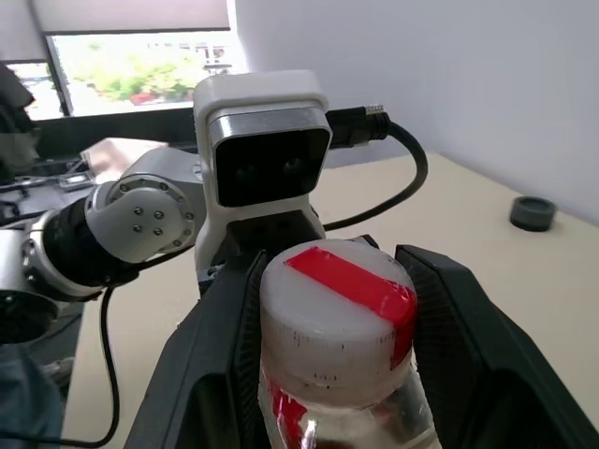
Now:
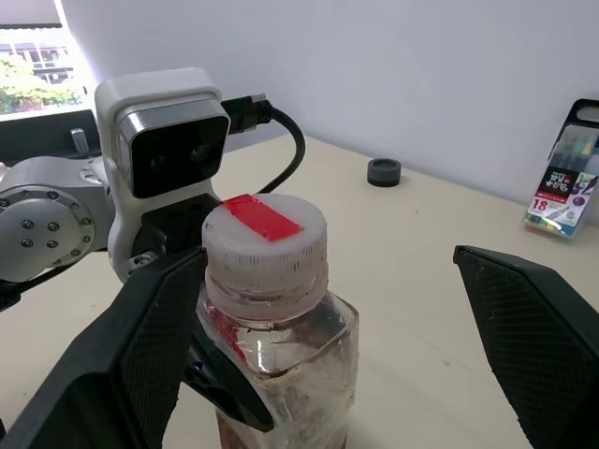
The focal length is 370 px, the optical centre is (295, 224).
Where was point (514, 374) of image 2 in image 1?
on the gripper
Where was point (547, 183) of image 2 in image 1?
out of view
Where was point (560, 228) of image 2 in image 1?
out of view
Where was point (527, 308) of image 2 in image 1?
on the gripper
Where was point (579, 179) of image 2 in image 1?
out of view
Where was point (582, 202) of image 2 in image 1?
out of view
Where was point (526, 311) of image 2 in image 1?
on the gripper
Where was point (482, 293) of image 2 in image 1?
on the gripper
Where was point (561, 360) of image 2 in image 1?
on the gripper
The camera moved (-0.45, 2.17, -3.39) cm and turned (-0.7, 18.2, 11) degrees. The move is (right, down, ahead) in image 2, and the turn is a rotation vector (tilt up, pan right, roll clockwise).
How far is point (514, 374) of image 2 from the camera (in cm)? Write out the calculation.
In image 1: it moves with the camera, so can't triangulate
Estimated depth ≈ 7.6 cm
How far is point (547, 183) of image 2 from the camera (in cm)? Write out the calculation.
In image 1: out of view, so can't triangulate
Estimated depth ≈ 54.3 cm
